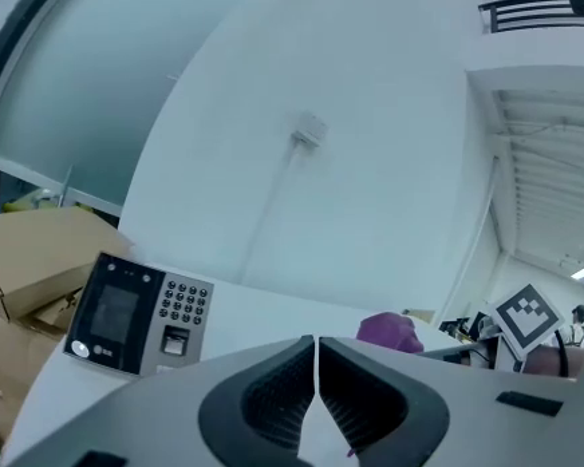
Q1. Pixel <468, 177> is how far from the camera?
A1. Maybe 1183 mm.

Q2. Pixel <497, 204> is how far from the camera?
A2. Maybe 2119 mm.

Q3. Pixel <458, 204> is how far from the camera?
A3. Maybe 1188 mm.

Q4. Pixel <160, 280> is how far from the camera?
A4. Maybe 230 mm.

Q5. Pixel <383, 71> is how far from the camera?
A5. Maybe 629 mm.

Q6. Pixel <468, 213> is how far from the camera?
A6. Maybe 1352 mm.

